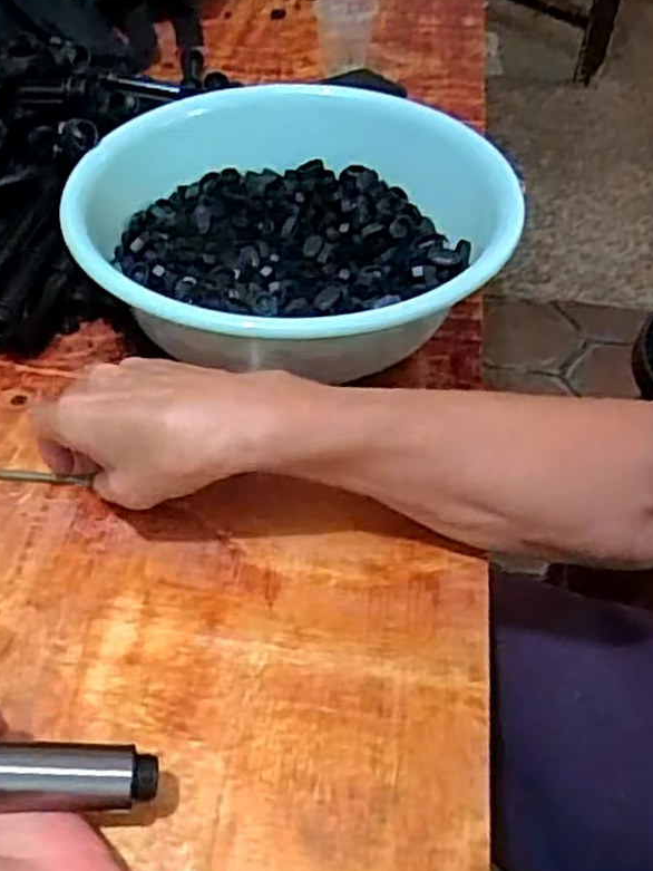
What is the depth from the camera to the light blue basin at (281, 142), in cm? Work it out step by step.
Edge pixels: (62, 193), (514, 253)
Physical size across the line of sight ≈ 32.3 cm
Size in pixels = √((514 - 62)² + (253 - 193)²) = 456 px
Focal length ≈ 840 px
Depth = focal length · physical size / size in pixels = 840 · 32.3 / 456 = 59.5 cm
